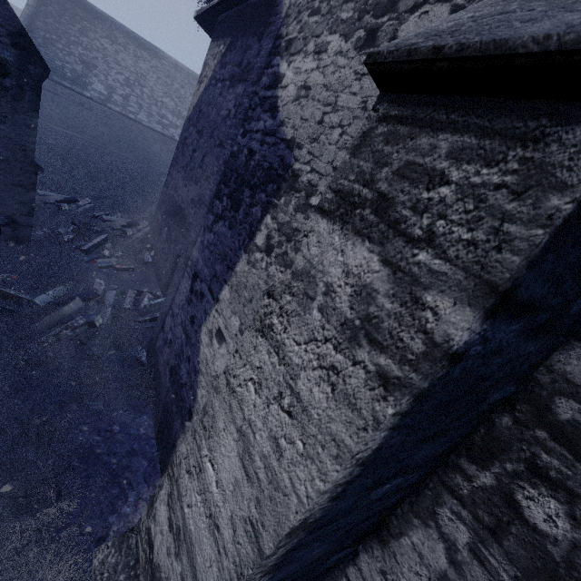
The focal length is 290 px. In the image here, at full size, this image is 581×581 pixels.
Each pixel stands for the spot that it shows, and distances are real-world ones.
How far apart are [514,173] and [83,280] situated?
7.74 m

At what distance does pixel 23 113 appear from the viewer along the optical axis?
5520 mm

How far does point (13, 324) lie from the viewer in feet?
15.6

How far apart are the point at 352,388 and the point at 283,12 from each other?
483cm

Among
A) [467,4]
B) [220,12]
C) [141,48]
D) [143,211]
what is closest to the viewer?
[467,4]

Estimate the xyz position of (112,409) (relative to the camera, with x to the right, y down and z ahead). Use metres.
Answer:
(-2.78, 1.86, 4.54)

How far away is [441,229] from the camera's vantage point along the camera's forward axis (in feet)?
2.20

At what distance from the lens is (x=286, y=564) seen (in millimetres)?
1043

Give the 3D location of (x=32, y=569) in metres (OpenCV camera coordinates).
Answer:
(-2.41, 2.61, 2.71)

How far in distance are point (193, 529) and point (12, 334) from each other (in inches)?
195

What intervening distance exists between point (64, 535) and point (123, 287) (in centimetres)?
578

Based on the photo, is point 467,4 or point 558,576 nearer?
point 558,576

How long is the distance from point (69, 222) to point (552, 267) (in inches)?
424

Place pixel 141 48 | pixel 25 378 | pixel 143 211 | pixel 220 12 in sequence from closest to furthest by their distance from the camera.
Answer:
pixel 25 378 < pixel 220 12 < pixel 143 211 < pixel 141 48

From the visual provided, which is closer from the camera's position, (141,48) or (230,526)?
(230,526)

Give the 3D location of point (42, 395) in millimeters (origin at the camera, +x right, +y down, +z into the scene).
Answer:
(-3726, 1573, 4359)

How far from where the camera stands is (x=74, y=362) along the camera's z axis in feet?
16.2

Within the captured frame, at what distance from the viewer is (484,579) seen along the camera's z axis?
4.10 feet

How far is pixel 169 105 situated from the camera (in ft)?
85.3

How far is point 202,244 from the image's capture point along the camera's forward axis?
447cm

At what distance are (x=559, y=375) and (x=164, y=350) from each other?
504 centimetres

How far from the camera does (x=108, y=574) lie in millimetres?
1440

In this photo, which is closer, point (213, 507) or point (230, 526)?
point (230, 526)
